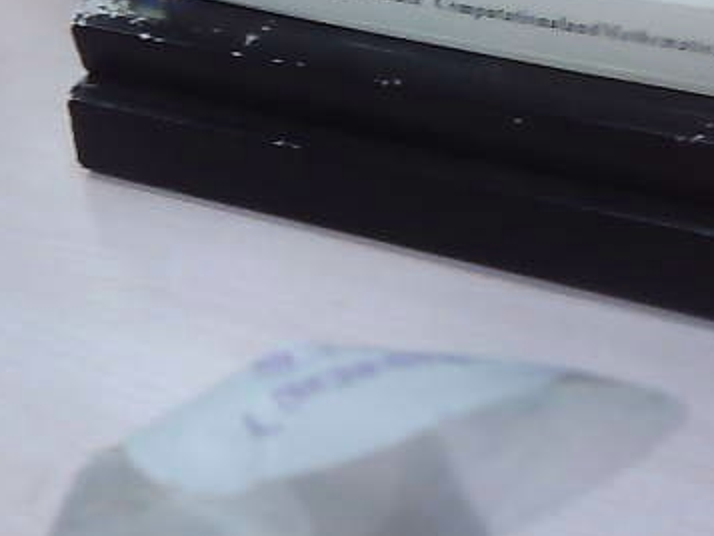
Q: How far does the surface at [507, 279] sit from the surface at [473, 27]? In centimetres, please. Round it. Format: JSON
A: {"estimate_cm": 7}
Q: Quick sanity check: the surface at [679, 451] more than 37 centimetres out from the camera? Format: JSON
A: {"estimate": false}
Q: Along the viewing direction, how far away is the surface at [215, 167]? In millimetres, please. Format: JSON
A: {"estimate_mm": 279}
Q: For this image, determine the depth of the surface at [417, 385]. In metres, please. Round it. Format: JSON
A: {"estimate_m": 0.23}
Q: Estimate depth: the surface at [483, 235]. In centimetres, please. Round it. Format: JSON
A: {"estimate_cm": 26}
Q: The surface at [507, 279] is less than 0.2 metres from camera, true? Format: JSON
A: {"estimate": false}
